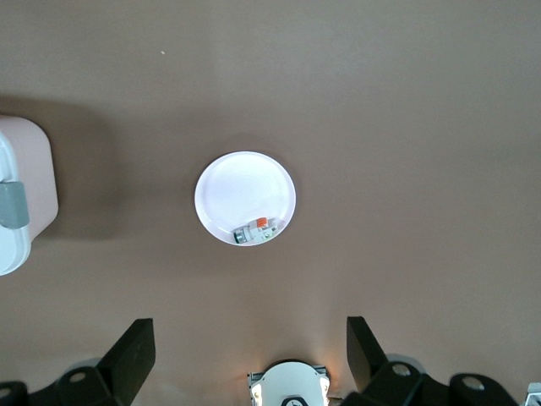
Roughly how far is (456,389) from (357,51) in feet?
1.799

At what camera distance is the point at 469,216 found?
659mm

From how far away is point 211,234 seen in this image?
25.15 inches

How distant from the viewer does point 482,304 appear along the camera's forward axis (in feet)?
2.429

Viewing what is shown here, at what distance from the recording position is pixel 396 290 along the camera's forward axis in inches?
28.09

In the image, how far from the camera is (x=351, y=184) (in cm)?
62.1

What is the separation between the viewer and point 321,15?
518 mm

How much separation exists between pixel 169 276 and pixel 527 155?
0.740 metres

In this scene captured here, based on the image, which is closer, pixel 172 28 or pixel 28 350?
pixel 172 28

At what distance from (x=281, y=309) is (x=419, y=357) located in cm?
37.4

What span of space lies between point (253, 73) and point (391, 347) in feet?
2.227

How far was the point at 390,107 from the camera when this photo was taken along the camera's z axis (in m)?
0.575

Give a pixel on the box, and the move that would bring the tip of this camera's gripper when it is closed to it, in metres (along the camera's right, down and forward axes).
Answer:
(22,194), offset (-0.332, -0.073, 0.280)

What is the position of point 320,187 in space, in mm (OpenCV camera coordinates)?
(91, -32, 619)

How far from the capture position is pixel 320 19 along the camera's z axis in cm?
51.9

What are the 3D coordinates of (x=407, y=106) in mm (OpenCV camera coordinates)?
(240, -172, 576)

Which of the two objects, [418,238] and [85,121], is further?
[418,238]

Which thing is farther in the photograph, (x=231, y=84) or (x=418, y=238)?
(x=418, y=238)
